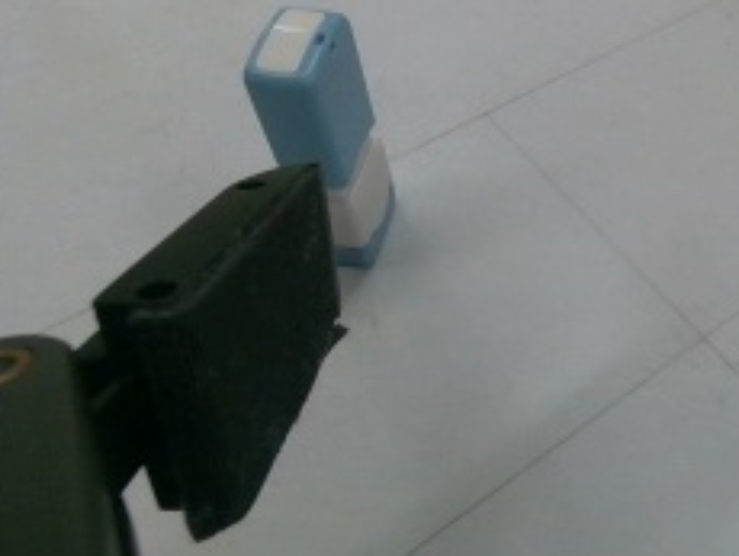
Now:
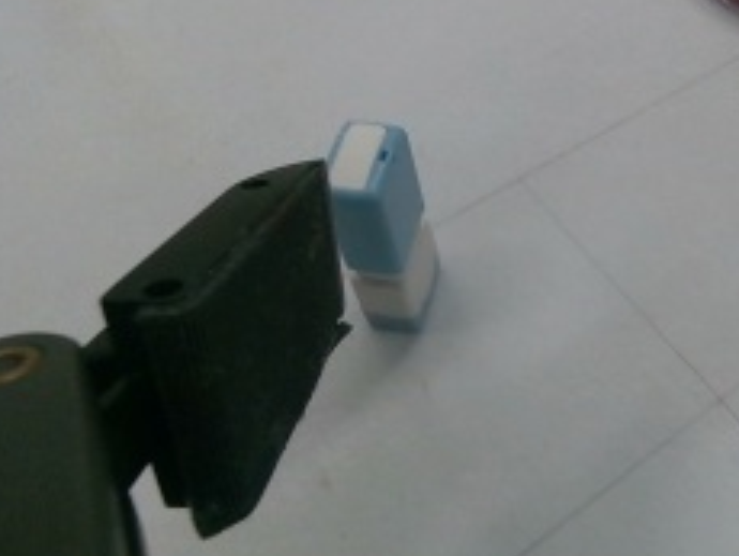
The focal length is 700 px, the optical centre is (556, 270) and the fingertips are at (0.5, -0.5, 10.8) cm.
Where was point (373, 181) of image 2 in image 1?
[307, 67]
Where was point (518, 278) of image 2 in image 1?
[482, 211]
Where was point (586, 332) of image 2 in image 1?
[556, 268]
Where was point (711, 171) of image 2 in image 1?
[693, 109]
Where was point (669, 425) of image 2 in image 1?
[647, 364]
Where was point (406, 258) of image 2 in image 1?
[351, 171]
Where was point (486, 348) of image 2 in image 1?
[445, 284]
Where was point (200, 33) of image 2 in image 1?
out of view
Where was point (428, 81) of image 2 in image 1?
[389, 15]
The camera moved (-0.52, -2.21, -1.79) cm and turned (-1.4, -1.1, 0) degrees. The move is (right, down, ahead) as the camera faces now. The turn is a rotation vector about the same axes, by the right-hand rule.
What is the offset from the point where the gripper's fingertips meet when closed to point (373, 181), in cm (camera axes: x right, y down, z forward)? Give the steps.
In image 1: (307, 67)
Lens distortion: small
With the camera's turn undone = (307, 67) rotated by (1.4, 1.1, 0) degrees = (320, 50)
Shift in y = 50 − 181 = -131 px
Pixels from centre = 50 − 270 = -220 px
Depth = (focal length × move down − pixels from centre × move ahead) ÷ shift = (700 × (-2.21) − (-220) × (-1.79)) ÷ (-131) = (-1547 − 393.8) ÷ (-131) = -1940.8 ÷ (-131) = 14.8 cm
Right of the camera = (x − centre x) × depth ÷ focal length = (373 − 556) × 14.8 ÷ 700 = -3.9 cm
Down from the camera = (y − centre y) × depth ÷ focal length = (181 − 270) × 14.8 ÷ 700 = -1.9 cm
From the fingertips = (right, down, depth) − fingertips = (-3.9, -1.9, 14.8) − (0.5, -0.5, 10.8) = (-4.4, -1.4, 4.0) cm
Between the fingers? no
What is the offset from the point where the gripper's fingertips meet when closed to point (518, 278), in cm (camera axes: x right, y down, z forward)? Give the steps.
In image 1: (482, 211)
Lens distortion: small
With the camera's turn undone = (482, 211) rotated by (1.4, 1.1, 0) degrees = (495, 194)
Shift in y = 194 − 278 = -84 px
Pixels from centre = 194 − 270 = -76 px
Depth = (focal length × move down − pixels from centre × move ahead) ÷ shift = (700 × (-2.21) − (-76) × (-1.79)) ÷ (-84) = (-1547 − 136.04) ÷ (-84) = -1683.04 ÷ (-84) = 20.0 cm
Right of the camera = (x − centre x) × depth ÷ focal length = (518 − 556) × 20.0 ÷ 700 = -1.1 cm
Down from the camera = (y − centre y) × depth ÷ focal length = (278 − 270) × 20.0 ÷ 700 = 0.2 cm
From the fingertips = (right, down, depth) − fingertips = (-1.1, 0.2, 20.0) − (0.5, -0.5, 10.8) = (-1.6, 0.7, 9.2) cm
Between the fingers? no
